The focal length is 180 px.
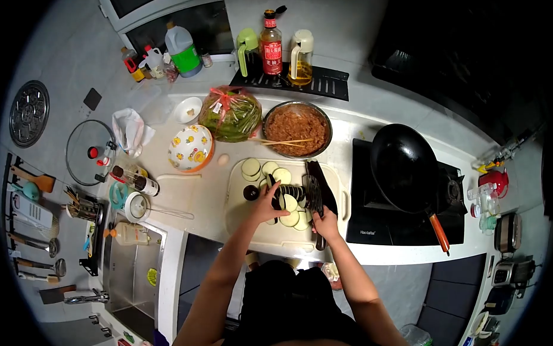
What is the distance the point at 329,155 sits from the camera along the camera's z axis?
0.717 m

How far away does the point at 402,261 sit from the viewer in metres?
0.573

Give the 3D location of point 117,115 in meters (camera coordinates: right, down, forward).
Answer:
(-0.805, -0.295, 0.631)

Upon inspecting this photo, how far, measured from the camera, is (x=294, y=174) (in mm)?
679

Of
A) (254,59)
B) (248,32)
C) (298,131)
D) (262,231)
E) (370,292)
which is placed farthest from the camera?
(298,131)

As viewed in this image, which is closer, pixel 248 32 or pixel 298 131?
pixel 248 32

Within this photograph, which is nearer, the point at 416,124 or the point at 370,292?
the point at 370,292

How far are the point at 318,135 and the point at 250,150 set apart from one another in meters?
0.278

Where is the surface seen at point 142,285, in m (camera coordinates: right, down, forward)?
(-0.844, 0.705, 0.753)

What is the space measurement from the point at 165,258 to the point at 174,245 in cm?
7.8

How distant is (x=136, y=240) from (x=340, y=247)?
96.8cm

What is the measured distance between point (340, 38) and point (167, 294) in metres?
1.149

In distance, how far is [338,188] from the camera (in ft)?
2.125

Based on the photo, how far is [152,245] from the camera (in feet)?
2.744

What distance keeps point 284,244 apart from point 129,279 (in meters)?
1.030

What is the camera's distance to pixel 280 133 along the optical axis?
73.3 centimetres

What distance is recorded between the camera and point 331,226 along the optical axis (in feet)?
1.575

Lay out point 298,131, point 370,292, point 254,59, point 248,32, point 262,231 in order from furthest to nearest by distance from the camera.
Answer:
point 298,131, point 262,231, point 254,59, point 248,32, point 370,292

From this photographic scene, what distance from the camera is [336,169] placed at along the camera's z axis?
0.693 m

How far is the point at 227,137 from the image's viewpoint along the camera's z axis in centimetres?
68.6

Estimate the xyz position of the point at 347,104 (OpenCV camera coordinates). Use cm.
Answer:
(29.7, -28.6, 69.3)

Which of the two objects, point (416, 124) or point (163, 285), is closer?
point (163, 285)

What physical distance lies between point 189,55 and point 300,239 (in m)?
0.883
